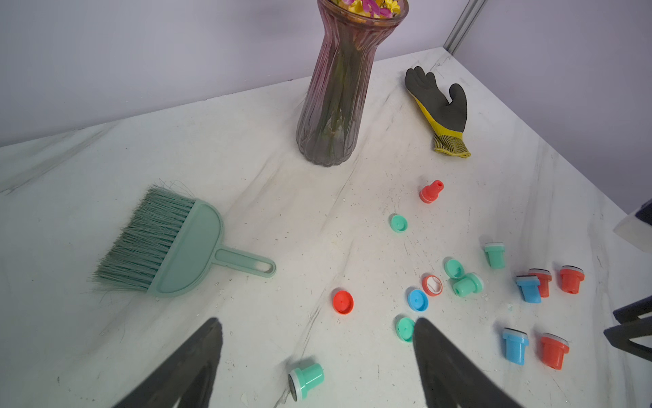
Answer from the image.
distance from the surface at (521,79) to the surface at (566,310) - 53.7 centimeters
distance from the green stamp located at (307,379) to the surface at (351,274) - 12.6 centimeters
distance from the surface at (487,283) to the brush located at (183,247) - 43.3 centimeters
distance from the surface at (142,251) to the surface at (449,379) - 32.7 centimeters
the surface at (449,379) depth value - 7.1 centimeters
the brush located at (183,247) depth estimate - 28.8 centimeters
